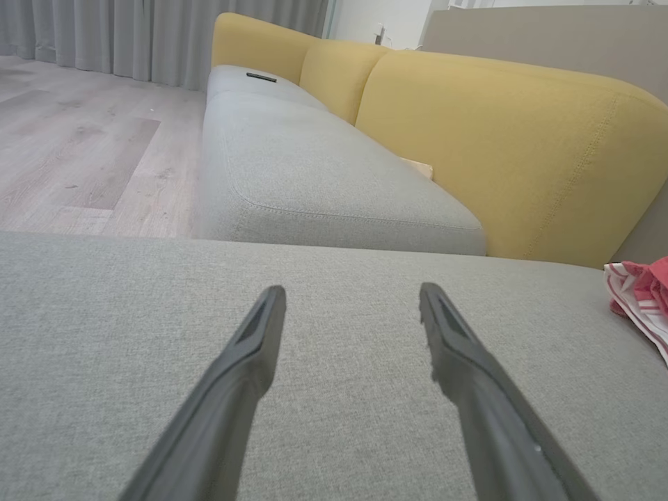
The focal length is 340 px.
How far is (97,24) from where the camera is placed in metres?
2.827

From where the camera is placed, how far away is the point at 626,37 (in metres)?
0.809

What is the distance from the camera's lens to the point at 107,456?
145mm

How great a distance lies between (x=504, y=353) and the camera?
26.2 centimetres

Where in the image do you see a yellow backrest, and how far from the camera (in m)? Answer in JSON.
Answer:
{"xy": [503, 140], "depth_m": 0.772}

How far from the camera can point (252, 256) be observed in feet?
1.094

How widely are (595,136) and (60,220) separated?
1290 mm

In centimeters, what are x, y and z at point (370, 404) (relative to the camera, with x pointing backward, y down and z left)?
(-19.5, 9.1, -2.2)

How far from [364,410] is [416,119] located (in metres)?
1.091

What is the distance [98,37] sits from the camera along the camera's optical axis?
2870mm

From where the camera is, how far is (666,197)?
0.699 meters

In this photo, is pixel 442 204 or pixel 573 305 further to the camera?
pixel 442 204

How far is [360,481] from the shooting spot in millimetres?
157

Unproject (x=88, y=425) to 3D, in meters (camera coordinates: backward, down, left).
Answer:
(-0.155, 0.081, 0.114)

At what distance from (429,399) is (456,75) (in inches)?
39.97

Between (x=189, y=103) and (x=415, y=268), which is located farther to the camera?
(x=189, y=103)

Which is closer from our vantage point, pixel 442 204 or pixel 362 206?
pixel 362 206

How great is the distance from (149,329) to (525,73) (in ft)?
3.067
